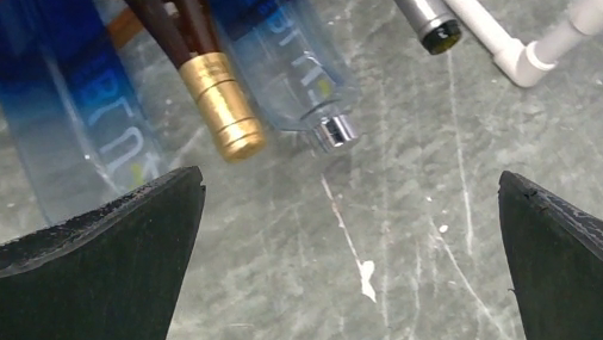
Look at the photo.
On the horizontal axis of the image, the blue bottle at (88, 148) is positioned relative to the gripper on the left.
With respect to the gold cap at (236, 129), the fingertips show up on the right side of the frame.
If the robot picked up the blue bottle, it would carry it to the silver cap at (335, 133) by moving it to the right in the frame.
